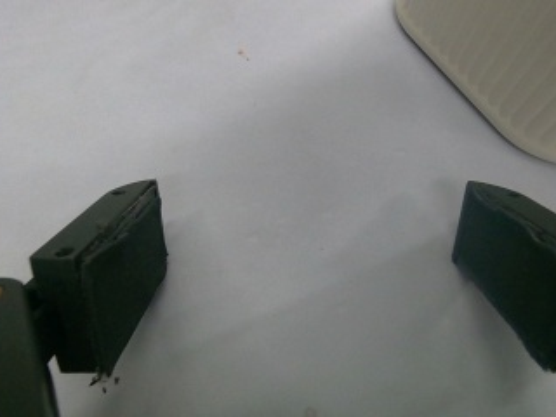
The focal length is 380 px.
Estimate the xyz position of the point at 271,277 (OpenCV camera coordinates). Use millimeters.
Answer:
(-2, 18, 101)

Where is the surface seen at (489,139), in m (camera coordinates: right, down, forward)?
(0.067, -0.022, 0.118)

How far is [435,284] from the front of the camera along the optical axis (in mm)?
100

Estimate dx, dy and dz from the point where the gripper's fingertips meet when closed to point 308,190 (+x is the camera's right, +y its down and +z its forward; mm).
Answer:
(-3, -7, 1)

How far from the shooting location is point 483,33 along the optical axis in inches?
4.35

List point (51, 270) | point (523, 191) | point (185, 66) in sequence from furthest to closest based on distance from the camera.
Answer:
point (185, 66) → point (523, 191) → point (51, 270)

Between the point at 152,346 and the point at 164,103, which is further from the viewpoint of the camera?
the point at 164,103

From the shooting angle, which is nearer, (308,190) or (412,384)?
(412,384)

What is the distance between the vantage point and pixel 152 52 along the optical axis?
13.6cm

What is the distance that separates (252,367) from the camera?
0.09 meters

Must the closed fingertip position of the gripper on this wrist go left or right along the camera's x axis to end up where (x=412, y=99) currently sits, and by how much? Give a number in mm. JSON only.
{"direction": "right", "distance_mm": 33}

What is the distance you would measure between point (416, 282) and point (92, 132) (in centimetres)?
10.8

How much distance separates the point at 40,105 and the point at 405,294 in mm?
129

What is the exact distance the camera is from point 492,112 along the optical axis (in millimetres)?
121

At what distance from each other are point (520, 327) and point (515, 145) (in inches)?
2.76

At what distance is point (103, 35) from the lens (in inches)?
5.50

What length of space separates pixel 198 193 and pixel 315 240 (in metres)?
0.04

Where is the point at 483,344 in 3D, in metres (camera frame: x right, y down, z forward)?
(0.052, 0.034, 0.093)

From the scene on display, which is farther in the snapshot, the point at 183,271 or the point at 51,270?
the point at 183,271

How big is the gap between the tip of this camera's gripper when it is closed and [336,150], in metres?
0.02

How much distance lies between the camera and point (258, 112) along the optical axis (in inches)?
4.89

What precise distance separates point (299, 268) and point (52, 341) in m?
0.06

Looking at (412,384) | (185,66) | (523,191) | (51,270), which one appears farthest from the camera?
(185,66)

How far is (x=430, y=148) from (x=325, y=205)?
3.9 centimetres

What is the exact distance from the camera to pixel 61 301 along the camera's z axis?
0.06 meters

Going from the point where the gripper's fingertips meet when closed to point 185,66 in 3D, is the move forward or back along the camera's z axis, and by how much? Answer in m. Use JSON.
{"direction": "forward", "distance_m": 0.021}

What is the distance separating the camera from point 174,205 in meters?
0.11
